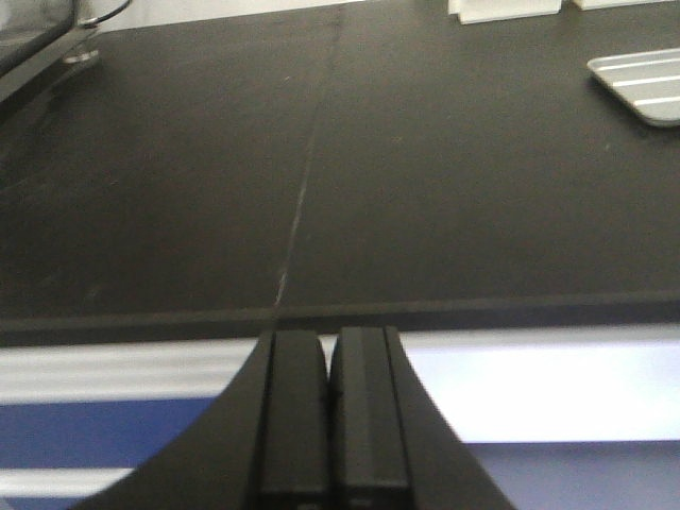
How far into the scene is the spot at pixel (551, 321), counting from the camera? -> 28.9 centimetres, roughly.
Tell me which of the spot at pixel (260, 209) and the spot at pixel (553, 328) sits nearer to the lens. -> The nearer one is the spot at pixel (553, 328).
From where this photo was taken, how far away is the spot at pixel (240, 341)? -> Its depth is about 31.5 centimetres.
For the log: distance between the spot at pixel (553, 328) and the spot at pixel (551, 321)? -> ~0.4 centimetres
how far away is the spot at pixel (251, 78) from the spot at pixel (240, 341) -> 43.8 centimetres or so.
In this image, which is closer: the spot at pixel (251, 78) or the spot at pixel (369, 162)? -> The spot at pixel (369, 162) is closer.
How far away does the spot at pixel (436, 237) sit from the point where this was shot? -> Around 35.0 centimetres.
